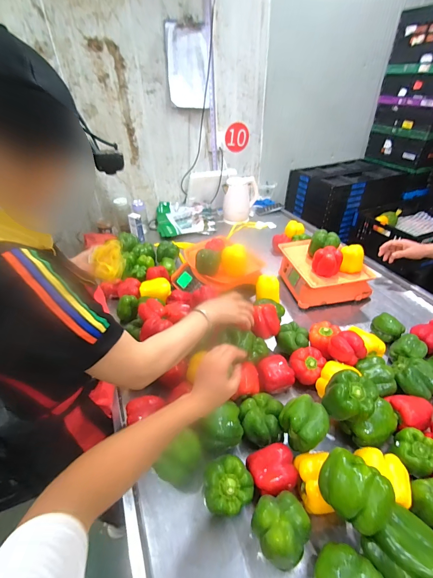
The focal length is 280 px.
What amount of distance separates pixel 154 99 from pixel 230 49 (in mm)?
405

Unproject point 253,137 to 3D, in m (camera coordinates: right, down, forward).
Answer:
(0.201, -0.813, 1.509)

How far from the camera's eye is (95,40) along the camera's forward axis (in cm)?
109.6

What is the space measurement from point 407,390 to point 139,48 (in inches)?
60.12

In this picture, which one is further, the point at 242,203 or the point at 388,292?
the point at 242,203

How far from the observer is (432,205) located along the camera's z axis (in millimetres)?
1608

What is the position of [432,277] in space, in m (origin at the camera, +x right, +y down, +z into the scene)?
(1.213, -0.064, 1.575)

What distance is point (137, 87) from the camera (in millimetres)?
1220

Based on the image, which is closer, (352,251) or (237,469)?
(237,469)

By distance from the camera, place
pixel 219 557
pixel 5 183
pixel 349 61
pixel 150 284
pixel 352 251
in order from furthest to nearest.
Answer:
pixel 349 61, pixel 150 284, pixel 352 251, pixel 219 557, pixel 5 183

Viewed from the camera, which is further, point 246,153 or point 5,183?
point 246,153

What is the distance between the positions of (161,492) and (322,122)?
73.94 inches

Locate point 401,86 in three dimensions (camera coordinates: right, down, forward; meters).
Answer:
(0.970, -1.061, 1.472)

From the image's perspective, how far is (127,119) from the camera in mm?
1268

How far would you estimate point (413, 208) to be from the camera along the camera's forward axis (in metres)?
1.663

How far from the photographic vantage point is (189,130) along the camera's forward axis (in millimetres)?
1378

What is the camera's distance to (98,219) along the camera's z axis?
55.90 inches

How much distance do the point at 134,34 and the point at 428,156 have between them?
1.563 metres

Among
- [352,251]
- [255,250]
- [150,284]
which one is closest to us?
[352,251]

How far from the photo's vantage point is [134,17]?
109.3 centimetres

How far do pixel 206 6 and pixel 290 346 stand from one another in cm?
130.7

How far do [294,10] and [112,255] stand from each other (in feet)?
4.890

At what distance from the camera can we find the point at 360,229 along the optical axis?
156.2 cm
